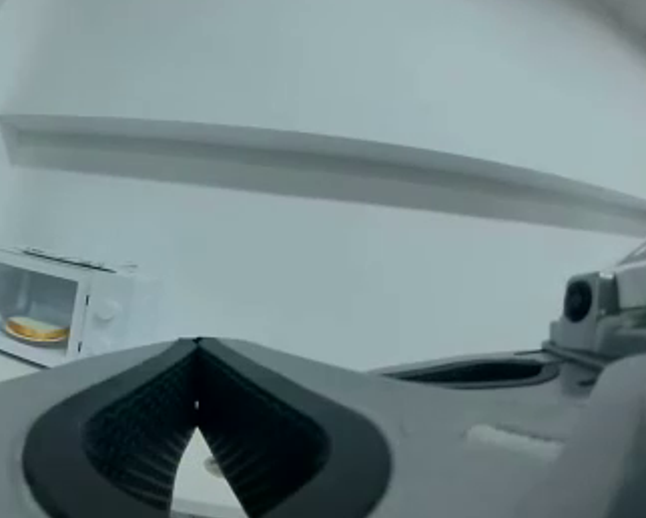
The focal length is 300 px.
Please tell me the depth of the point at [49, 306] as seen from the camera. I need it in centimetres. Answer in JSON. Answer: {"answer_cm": 68.8}
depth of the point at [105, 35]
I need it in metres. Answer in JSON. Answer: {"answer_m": 0.690}
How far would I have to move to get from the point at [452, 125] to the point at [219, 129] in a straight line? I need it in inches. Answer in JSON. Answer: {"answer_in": 31.6}
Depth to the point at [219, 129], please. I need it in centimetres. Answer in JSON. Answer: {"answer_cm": 83.2}
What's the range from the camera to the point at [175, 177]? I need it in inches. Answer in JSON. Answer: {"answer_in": 35.3}
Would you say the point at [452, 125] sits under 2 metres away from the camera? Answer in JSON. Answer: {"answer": true}
